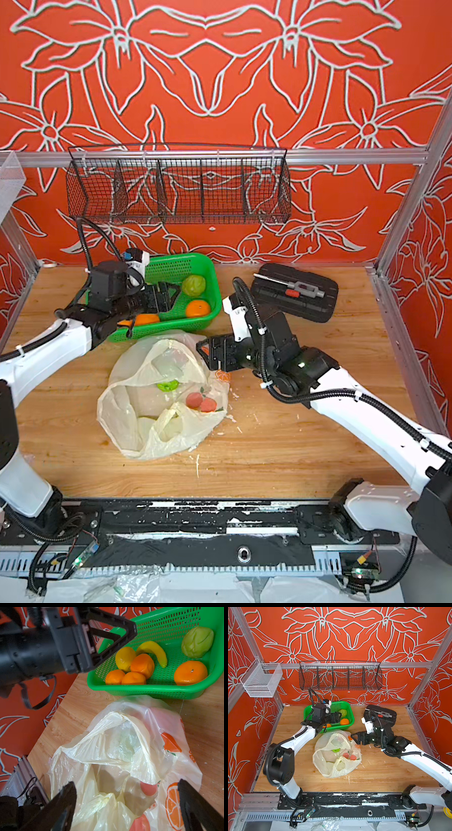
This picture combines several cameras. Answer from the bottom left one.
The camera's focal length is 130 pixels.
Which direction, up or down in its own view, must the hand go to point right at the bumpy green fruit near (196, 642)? up
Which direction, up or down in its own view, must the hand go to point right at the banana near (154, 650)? up
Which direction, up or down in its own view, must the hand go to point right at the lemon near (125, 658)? up
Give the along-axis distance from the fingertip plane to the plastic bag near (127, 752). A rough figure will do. ~13 centimetres
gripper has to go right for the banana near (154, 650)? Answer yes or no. yes
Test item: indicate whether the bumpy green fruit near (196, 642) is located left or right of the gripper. right
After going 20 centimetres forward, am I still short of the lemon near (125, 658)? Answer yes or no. yes
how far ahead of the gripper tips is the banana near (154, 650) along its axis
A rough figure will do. ~39 centimetres
